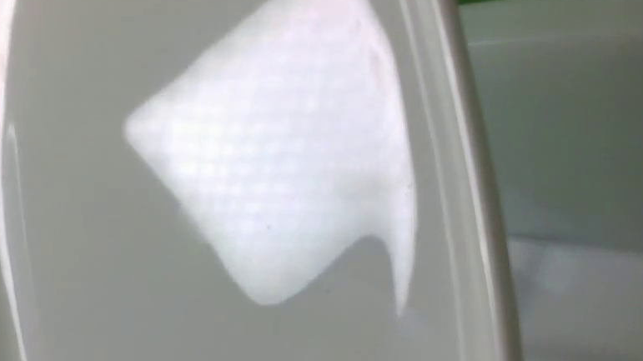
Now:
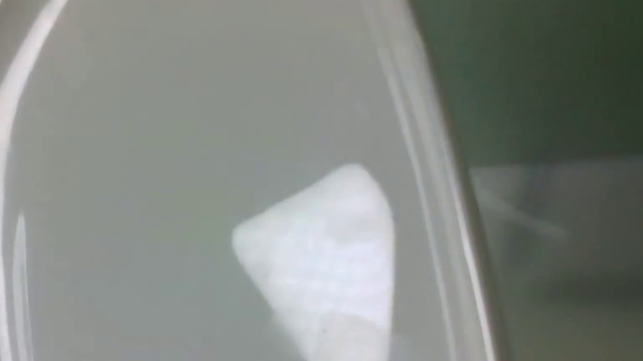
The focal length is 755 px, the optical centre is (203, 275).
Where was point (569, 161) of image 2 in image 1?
[565, 244]
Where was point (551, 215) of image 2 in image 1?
[544, 288]
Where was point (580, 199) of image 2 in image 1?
[569, 279]
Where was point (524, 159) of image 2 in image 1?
[529, 236]
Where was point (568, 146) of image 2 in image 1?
[565, 232]
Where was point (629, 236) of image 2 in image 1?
[601, 318]
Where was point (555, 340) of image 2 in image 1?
out of view
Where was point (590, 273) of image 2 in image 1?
[566, 343]
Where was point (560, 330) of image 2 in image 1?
out of view
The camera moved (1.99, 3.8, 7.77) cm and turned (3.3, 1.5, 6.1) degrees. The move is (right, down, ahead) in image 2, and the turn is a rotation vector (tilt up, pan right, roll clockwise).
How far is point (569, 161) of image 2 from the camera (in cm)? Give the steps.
Same point in image 1: (565, 244)
Lens distortion: small
With the camera's turn undone = (565, 244) rotated by (-3.3, -1.5, -6.1) degrees = (537, 251)
Disparity in y = 251 - 161 = 90 px
Pixels from centre = 251 - 275 = -24 px
Depth = (focal length · move down - pixels from centre · move ahead) / disparity = (755 · 3.8 - (-24) · 7.77) / 90 = (2869 - (-186.48)) / 90 = 3055.48 / 90 = 33.9 cm
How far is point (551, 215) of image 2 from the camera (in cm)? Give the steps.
Same point in image 1: (544, 288)
Lens distortion: small
With the camera's turn undone = (544, 288) rotated by (-3.3, -1.5, -6.1) degrees = (523, 296)
Disparity in y = 296 - 215 = 81 px
Pixels from centre = 296 - 275 = 21 px
Depth = (focal length · move down - pixels from centre · move ahead) / disparity = (755 · 3.8 - 21 · 7.77) / 81 = (2869 - 163.17) / 81 = 2705.83 / 81 = 33.4 cm
